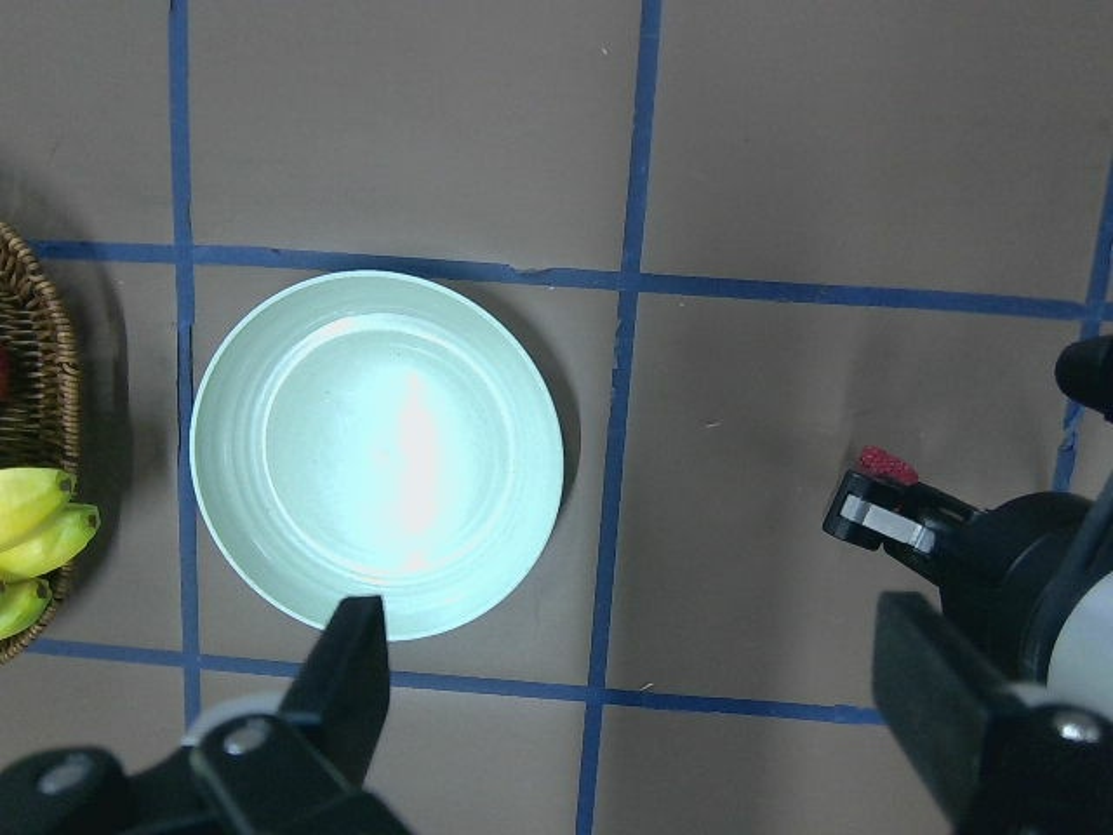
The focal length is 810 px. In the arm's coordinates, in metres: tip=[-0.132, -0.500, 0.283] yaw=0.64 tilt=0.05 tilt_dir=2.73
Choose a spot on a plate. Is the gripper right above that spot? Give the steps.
Plate: pixel (376, 453)
Going straight down, the gripper lands at: (617, 403)
Gap right in the picture ≈ -0.131 m
Gap up in the picture ≈ -0.025 m
Picture right, in the arm's axes = (cos(yaw), sin(yaw)) = (cos(0.64), sin(0.64)) = (0.802, 0.597)
Picture up, in the arm's axes = (-sin(yaw), cos(yaw)) = (-0.597, 0.802)
Move = gap right × picture right + gap up × picture up = -0.131 × (0.802, 0.597) + (-0.025) × (-0.597, 0.802) = (-0.090, -0.098) m
Goal = tip + move = (-0.132, -0.500) + (-0.090, -0.098) = (-0.222, -0.598) m
Distance to move = √((-0.090)² + (-0.098)²) = 0.133 m
Lined up (within 0.02 m)? 0.133 ≥ 0.02, so no
